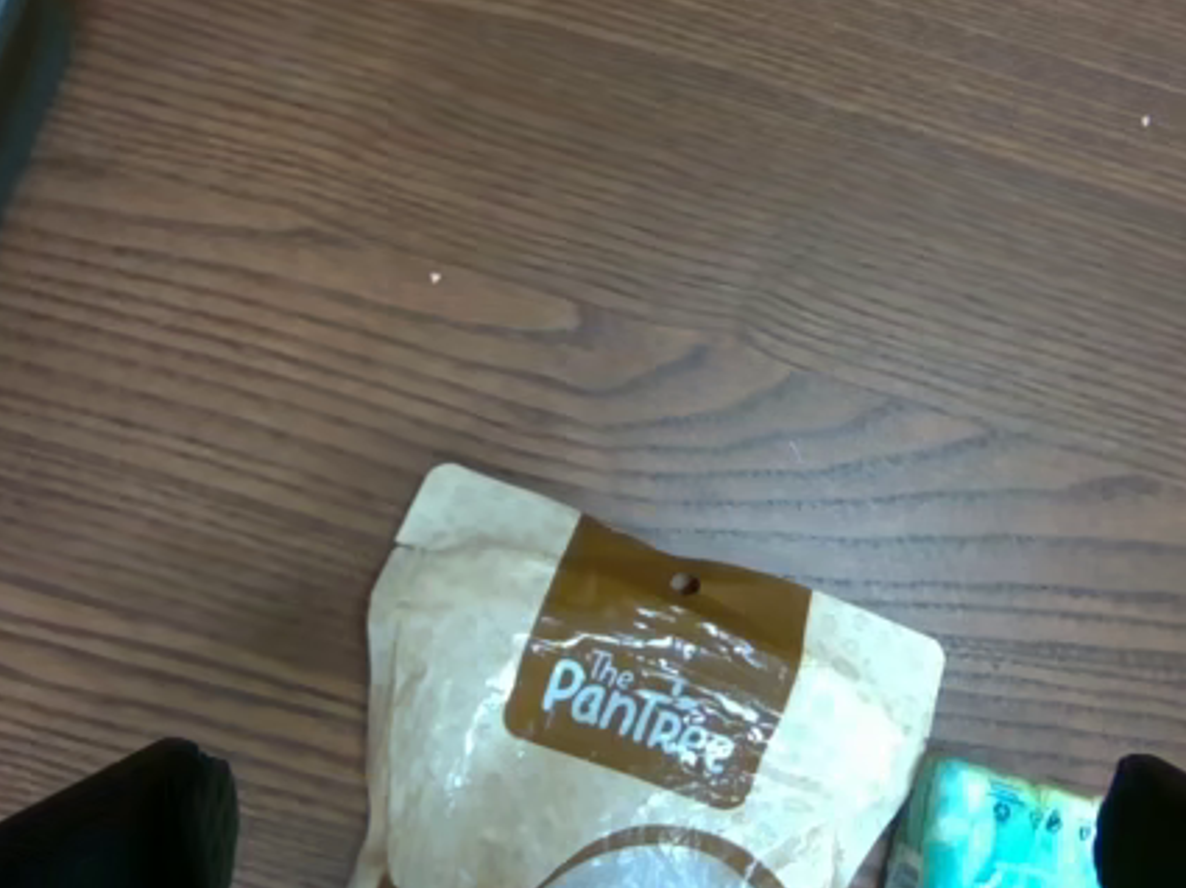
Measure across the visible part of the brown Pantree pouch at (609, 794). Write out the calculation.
True size ≈ 13.4 cm
Endpoints: (368, 714), (853, 875)
Apparent size = √((853 − 368)² + (875 − 714)²) = 511 px
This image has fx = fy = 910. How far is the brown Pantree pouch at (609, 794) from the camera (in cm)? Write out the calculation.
Distance from the camera = focal length × true size ÷ apparent size = 910 × 13.4 ÷ 511 = 23.9 cm
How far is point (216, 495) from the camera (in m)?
0.253
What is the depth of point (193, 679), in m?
0.245
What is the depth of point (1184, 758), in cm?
26.9
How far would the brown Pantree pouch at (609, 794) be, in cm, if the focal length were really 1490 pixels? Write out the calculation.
Distance from the camera = focal length × true size ÷ apparent size = 1490 × 13.4 ÷ 511 = 39.1 cm
